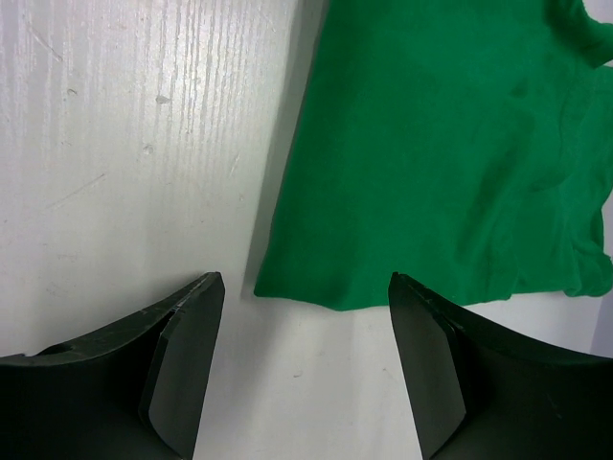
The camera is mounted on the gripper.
Is the green cloth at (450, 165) left or right of the gripper, and by how much?
(a) left by 83 mm
(b) right by 83 mm
Answer: b
How deep is the green cloth relative to the fingertips, in the gripper's pointing direction?
(a) 85 mm
(b) 44 mm
Answer: a
